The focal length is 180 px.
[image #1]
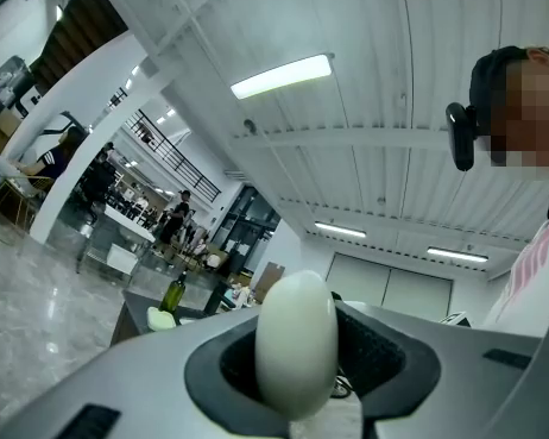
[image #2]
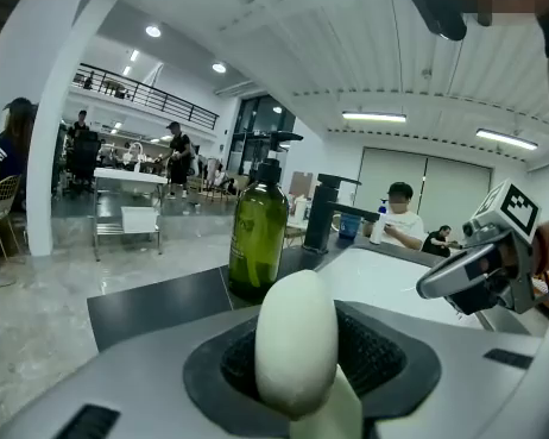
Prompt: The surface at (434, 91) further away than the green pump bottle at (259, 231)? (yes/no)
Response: Yes

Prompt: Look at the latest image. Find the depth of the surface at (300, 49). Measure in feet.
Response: About 6.2 ft

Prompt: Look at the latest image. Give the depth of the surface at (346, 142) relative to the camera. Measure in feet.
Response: About 14.7 ft

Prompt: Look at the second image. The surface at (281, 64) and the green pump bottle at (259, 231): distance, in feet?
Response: About 10.8 ft

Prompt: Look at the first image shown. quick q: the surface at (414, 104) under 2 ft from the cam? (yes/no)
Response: No

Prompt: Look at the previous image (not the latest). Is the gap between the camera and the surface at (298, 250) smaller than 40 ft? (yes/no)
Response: Yes

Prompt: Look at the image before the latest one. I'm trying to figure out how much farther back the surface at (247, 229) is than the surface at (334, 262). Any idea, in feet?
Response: About 4.5 ft

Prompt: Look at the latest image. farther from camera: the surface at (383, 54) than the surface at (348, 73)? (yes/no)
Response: No

